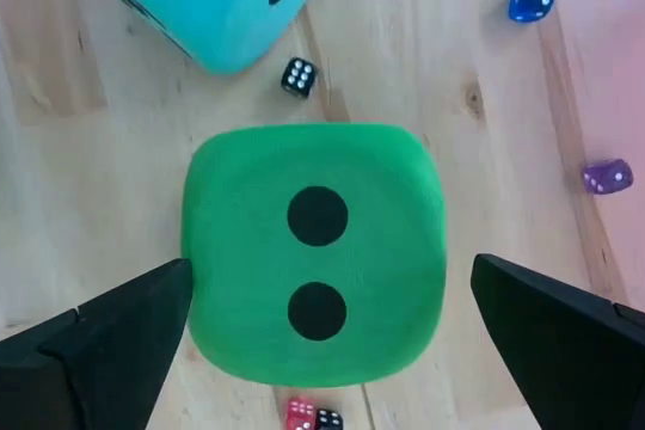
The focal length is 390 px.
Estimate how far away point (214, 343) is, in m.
0.112
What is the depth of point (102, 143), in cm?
18.5
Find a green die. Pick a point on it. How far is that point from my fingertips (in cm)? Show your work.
Where the fingertips would meet: at (343, 280), depth ≈ 10.9 cm
Green die: at (313, 207), depth ≈ 10.9 cm
Ahead = object depth - fingertip depth = 10.9 - 10.9 = 0.0 cm
Right of the fingertips ≈ -0.8 cm
Down from the fingertips ≈ -2.0 cm
Straight-line distance = √(ahead² + right² + down²) = √(0.0² + (-0.8)² + (-2.0)²) = 2.2 cm
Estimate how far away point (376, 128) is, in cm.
11.6
